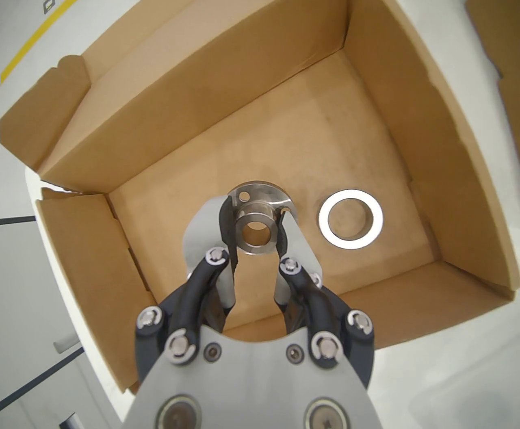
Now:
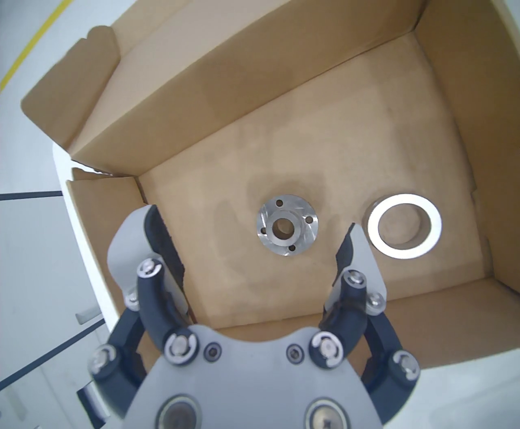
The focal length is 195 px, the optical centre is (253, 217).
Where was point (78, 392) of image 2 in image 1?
[60, 424]
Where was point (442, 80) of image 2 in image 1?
[370, 88]
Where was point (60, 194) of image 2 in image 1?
[34, 218]
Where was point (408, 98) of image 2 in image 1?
[343, 107]
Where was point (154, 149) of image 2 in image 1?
[122, 166]
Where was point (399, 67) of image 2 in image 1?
[333, 81]
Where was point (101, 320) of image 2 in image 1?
[80, 348]
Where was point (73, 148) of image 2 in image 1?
[43, 169]
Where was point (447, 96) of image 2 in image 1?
[376, 101]
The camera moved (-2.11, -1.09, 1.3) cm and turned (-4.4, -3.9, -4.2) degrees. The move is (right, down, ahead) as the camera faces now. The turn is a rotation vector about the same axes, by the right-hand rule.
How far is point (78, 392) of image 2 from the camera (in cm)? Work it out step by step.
In image 1: (60, 424)
Lens distortion: too large to triangulate
Depth by eye ≈ 38.7 cm
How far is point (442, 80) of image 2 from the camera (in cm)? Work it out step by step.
In image 1: (370, 88)
Lens distortion: too large to triangulate
Depth by eye ≈ 12.3 cm
